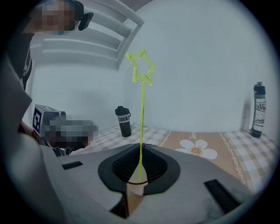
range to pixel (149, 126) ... 22.0 inches
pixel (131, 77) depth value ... 24.4 inches
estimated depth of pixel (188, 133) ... 13.4 inches
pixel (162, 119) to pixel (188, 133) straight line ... 8.2 inches
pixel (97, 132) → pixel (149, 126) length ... 19.7 inches
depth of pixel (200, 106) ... 12.0 inches
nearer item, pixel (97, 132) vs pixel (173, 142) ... pixel (173, 142)
